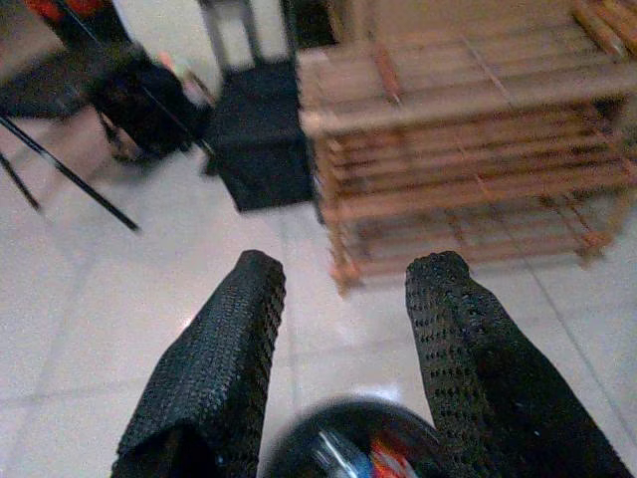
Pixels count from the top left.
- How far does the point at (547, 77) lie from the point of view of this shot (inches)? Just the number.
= 22.7
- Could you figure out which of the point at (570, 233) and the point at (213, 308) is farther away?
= point at (570, 233)
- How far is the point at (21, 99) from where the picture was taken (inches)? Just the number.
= 37.9
